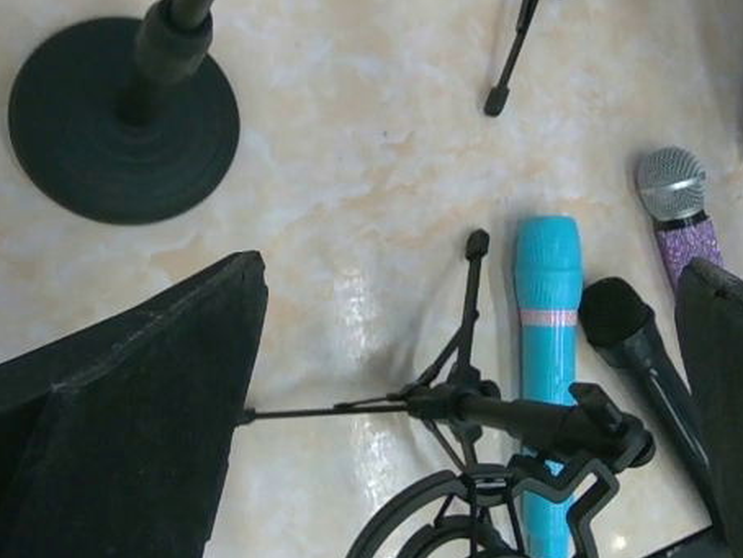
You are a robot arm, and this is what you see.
Measured left/right from the fingertips, the black microphone at (x=612, y=315) sits 10.0 centimetres right.
The turquoise microphone at (x=550, y=241) lies roughly 31.2 centimetres from the fingertips.
The horizontal offset in the image from the tool tip to the glittery handle at (x=689, y=241) is 16.9 centimetres right.
The z-distance from the camera to the glittery handle at (x=689, y=241) is 52.9 centimetres.
The z-distance from the camera to the black microphone at (x=612, y=315) is 47.5 centimetres.
